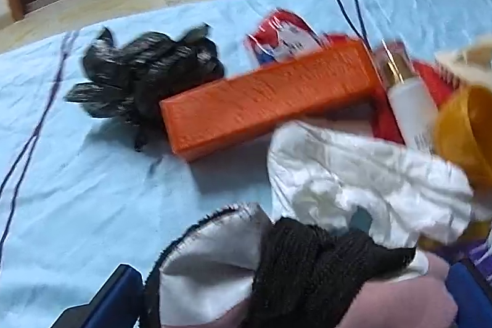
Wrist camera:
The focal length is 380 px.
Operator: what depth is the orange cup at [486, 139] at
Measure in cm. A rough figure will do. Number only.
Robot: 14
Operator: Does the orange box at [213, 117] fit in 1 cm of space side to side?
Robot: no
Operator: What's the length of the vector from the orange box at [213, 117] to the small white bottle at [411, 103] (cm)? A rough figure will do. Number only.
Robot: 8
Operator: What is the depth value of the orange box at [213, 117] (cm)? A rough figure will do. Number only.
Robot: 15
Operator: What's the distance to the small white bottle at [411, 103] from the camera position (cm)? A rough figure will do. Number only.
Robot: 16
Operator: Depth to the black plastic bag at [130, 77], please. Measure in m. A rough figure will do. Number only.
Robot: 0.16
